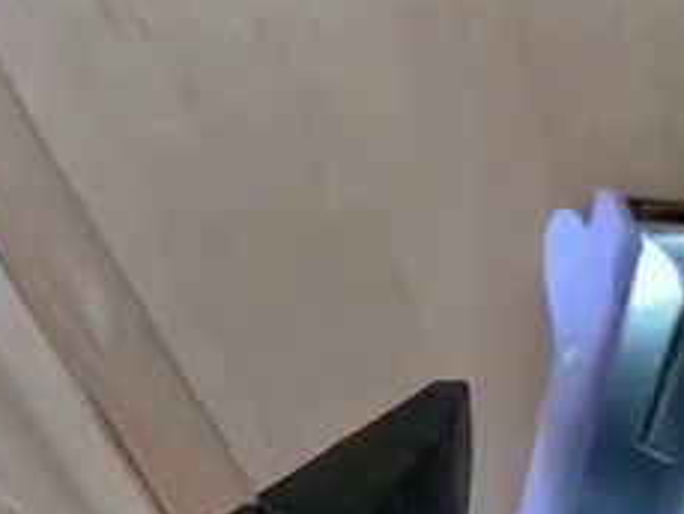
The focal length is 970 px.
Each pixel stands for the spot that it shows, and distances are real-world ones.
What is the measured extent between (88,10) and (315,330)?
45mm

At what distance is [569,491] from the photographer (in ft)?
0.368

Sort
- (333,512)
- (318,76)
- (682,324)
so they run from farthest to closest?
(318,76)
(682,324)
(333,512)

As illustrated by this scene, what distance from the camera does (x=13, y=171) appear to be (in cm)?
12.6

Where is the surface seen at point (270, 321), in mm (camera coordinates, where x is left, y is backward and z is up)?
(8, -127, -8)

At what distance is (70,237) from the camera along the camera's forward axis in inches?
5.01

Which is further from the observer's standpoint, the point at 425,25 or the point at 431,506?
the point at 425,25

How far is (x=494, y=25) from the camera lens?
116 millimetres

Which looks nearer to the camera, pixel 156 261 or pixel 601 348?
pixel 601 348

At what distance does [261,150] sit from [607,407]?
0.052 metres

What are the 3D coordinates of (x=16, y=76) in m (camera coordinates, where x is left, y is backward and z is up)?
(0.036, -0.124, 0.021)

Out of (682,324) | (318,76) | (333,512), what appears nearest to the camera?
(333,512)

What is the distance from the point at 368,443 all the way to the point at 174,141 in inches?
1.98

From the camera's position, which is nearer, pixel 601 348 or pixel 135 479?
pixel 601 348

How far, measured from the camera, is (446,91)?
0.118 metres

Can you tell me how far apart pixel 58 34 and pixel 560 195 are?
0.200 feet

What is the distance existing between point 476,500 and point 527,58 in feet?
0.192

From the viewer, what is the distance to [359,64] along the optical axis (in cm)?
11.9

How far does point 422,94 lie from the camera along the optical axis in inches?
4.68

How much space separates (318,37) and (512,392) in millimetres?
50

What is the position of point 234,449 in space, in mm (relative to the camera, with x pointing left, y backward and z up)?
(13, -131, -25)

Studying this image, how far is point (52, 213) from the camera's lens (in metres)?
0.127

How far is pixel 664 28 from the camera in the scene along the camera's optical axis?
0.374 ft
